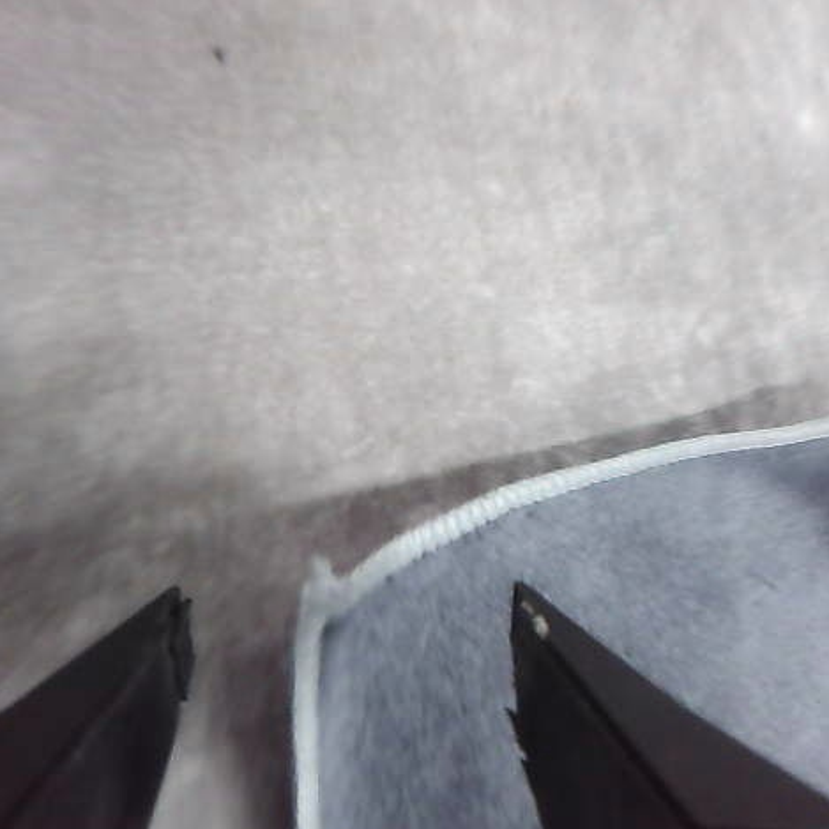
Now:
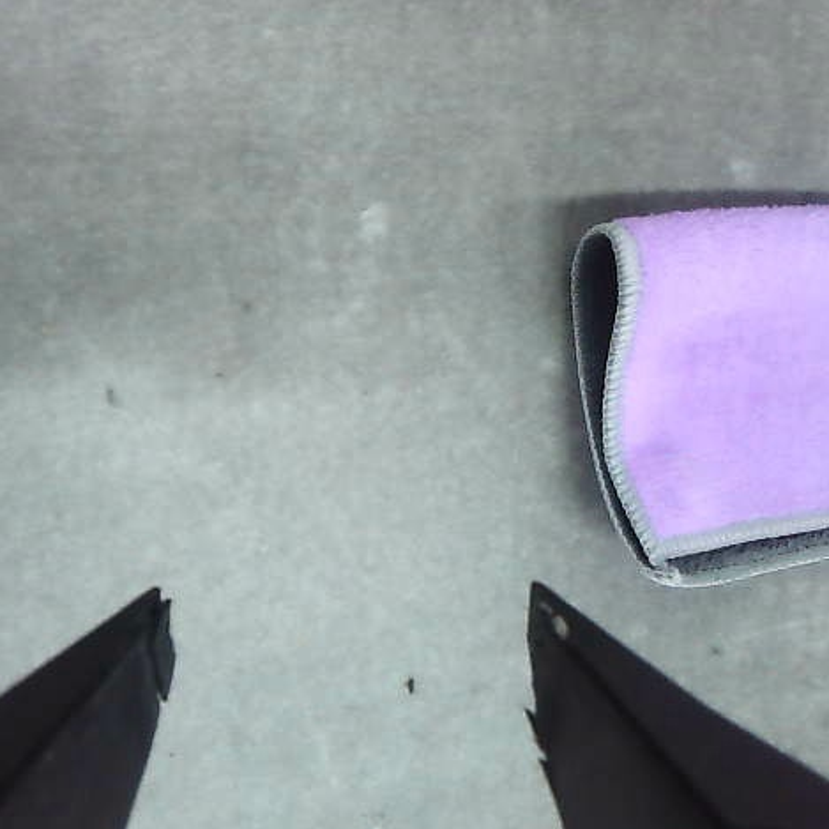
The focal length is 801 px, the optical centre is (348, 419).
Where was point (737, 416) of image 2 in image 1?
out of view
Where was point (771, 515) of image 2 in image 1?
out of view
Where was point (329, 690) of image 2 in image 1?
out of view
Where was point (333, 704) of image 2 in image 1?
out of view
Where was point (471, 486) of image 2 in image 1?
out of view
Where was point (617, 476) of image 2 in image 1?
out of view
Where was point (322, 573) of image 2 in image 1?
out of view
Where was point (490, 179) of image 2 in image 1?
out of view
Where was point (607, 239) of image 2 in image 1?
out of view
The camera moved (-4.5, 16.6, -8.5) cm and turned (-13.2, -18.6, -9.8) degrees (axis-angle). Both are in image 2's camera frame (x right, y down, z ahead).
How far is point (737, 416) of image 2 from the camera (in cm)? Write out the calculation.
In image 1: out of view, so can't triangulate
Estimated depth ~ 26.0 cm
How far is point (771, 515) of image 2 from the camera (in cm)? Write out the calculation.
In image 1: out of view, so can't triangulate
Estimated depth ~ 26.6 cm
